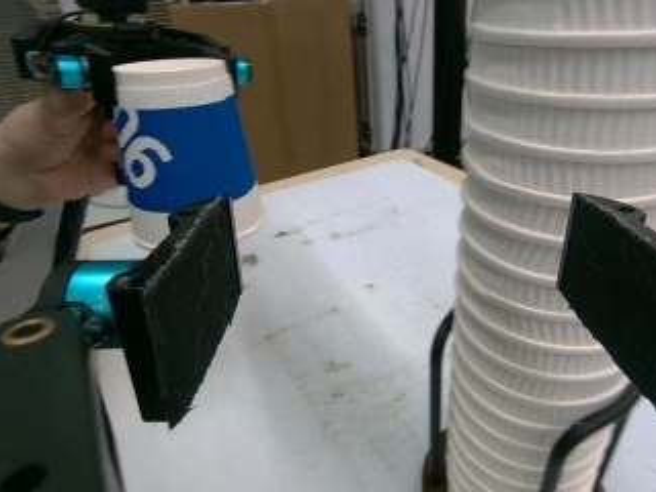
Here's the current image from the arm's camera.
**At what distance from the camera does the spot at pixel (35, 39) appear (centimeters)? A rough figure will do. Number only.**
25

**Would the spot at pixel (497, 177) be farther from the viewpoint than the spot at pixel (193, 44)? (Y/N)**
N

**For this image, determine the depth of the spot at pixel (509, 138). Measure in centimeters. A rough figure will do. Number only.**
13

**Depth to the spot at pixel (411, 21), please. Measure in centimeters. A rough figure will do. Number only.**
153

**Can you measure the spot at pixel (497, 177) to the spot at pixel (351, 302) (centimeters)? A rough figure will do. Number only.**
32

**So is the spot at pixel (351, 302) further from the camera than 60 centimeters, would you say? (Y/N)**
N

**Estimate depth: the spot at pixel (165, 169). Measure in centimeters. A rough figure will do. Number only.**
23

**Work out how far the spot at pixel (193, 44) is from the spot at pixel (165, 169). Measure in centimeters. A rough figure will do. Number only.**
11

